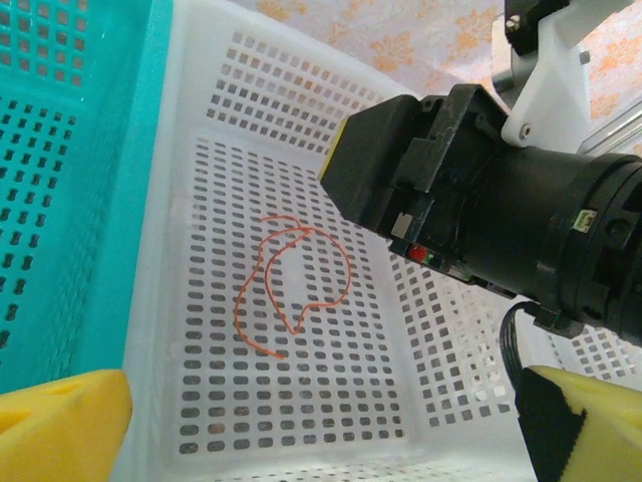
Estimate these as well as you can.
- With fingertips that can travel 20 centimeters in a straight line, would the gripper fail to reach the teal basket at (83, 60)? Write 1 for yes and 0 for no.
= 1
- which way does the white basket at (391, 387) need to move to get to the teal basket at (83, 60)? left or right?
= left
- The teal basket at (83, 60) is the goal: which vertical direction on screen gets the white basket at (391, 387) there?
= up
